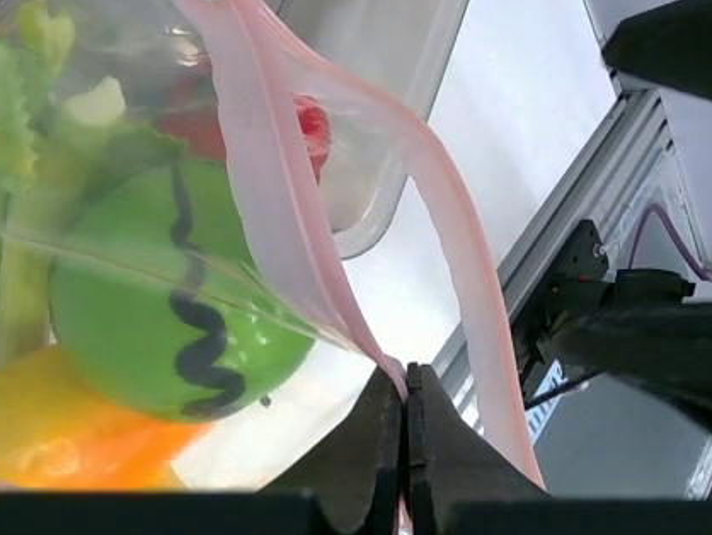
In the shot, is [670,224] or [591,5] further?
[670,224]

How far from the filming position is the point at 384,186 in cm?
37.7

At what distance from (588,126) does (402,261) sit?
0.959 feet

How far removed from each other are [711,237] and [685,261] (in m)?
0.056

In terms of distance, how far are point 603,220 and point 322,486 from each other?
67.2 cm

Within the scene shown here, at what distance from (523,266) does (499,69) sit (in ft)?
0.584

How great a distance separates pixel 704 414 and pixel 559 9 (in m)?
0.570

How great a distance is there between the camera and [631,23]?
6.76 inches

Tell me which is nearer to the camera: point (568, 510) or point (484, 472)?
point (568, 510)

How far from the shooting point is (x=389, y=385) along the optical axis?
0.125m

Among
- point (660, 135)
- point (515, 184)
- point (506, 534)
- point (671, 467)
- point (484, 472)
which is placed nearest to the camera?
point (506, 534)

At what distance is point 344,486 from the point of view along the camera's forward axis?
7.9cm

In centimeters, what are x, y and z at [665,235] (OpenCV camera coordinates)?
(38.4, -3.9, 79.2)

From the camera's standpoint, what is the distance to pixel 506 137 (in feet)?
1.898

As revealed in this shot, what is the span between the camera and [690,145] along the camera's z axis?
2.534 ft

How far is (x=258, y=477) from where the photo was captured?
435mm

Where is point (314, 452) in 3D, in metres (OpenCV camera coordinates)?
(-0.006, 0.026, 0.093)

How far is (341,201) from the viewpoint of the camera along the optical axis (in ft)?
1.227

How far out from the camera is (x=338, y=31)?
44.9 centimetres

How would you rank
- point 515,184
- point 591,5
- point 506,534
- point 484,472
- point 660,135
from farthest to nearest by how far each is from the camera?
point 660,135 → point 591,5 → point 515,184 → point 484,472 → point 506,534

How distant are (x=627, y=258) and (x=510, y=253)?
21.7 cm

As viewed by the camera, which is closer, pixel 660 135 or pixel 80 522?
pixel 80 522

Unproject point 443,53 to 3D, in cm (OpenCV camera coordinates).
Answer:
(5.3, -12.7, 39.7)
